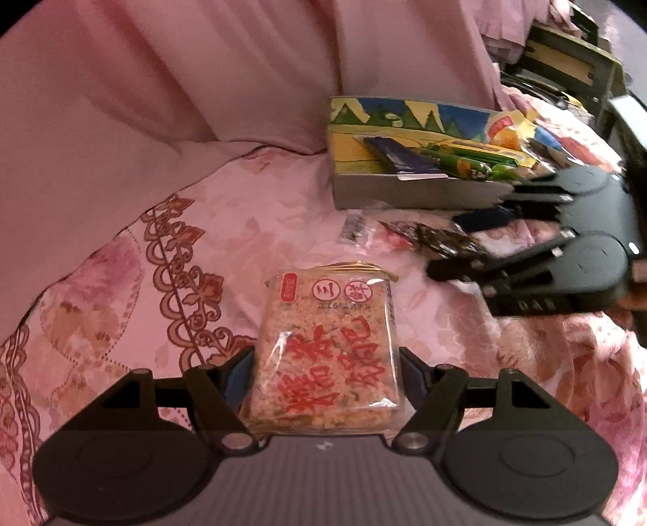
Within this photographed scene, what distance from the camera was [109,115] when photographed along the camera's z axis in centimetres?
24.8

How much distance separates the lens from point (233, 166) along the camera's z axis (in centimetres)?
28.6

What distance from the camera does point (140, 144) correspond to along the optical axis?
28.0 cm

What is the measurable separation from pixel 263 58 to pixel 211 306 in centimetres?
33.5

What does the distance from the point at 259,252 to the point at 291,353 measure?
9.2 centimetres

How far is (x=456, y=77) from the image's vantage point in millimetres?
400

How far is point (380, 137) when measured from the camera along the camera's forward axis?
32.4 centimetres

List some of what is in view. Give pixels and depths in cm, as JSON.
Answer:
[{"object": "rice cracker pack", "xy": [323, 348], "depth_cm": 14.1}, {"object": "pink floral bedspread", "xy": [121, 283], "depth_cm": 18.6}]

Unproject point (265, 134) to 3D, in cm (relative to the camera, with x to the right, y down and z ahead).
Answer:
(-7.6, -18.6, 34.1)

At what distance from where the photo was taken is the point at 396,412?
0.390 feet

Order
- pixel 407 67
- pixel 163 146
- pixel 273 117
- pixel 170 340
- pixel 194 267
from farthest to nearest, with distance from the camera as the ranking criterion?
pixel 407 67, pixel 273 117, pixel 163 146, pixel 194 267, pixel 170 340

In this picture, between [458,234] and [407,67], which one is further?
[407,67]

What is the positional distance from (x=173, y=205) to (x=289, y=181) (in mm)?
109

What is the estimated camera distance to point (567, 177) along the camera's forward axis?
6.30 inches

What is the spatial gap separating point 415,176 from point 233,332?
18.4cm

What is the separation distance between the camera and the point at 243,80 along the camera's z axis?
302mm

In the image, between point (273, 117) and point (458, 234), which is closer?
point (458, 234)

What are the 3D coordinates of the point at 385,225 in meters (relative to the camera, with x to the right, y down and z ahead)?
(0.049, -0.046, 0.244)
